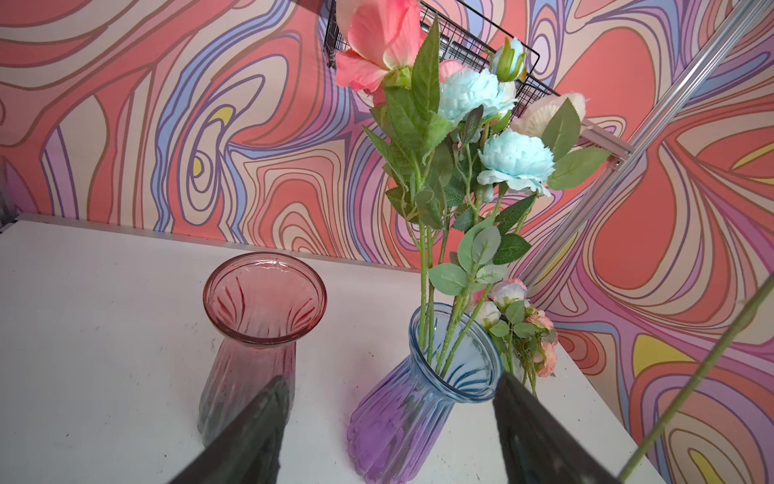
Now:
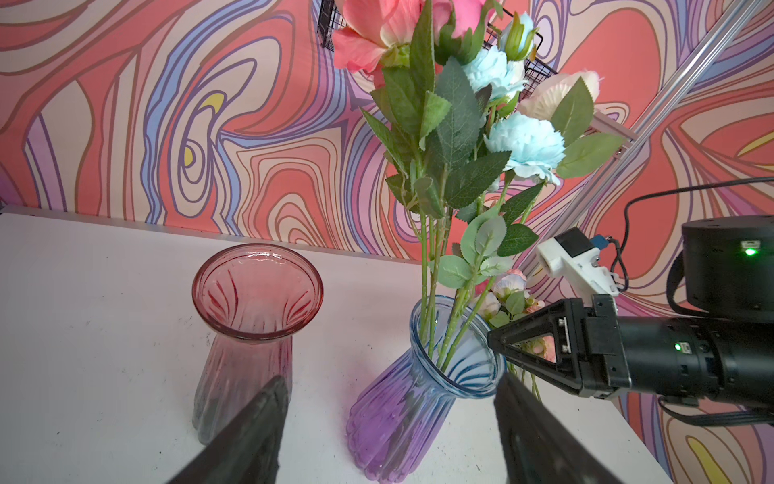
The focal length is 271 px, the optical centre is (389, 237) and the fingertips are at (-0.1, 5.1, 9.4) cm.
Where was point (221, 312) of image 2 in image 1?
[229, 317]
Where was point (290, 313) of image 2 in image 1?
[295, 319]
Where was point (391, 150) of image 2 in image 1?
[391, 163]
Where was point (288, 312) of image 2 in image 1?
[293, 318]
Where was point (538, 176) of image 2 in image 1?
[529, 189]
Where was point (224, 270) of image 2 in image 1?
[232, 277]
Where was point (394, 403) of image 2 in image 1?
[394, 408]
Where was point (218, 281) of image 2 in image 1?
[227, 287]
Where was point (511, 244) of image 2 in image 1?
[506, 252]
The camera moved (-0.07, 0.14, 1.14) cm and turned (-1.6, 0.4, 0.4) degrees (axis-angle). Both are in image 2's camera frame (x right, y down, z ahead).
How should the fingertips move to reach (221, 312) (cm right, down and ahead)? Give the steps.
Same point in image 1: (229, 317)
Lens distortion: small
With the camera's turn undone = (229, 317) rotated by (1.6, -0.4, -0.4) degrees = (228, 310)
Shift in x = 228 - 221 = 7 px, too small to triangulate
Depth ≈ 22.7 cm
Right of the camera ≈ -14.1 cm
Down from the camera ≈ 5.9 cm
Offset = (right, down, depth) - fingertips = (-14.1, 5.9, 22.7) - (-0.1, 5.1, 9.4) = (-14.0, 0.8, 13.3) cm
Between the fingers? no
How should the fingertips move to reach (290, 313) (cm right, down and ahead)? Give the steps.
Same point in image 1: (295, 319)
Lens distortion: small
With the camera's turn undone = (295, 319) rotated by (1.6, -0.4, -0.4) degrees = (294, 312)
Shift in x = 294 - 290 = 4 px, too small to triangulate
Depth ≈ 25.7 cm
Right of the camera ≈ -9.4 cm
Down from the camera ≈ 6.7 cm
Offset = (right, down, depth) - fingertips = (-9.4, 6.7, 25.7) - (-0.1, 5.1, 9.4) = (-9.3, 1.6, 16.3) cm
Between the fingers? no
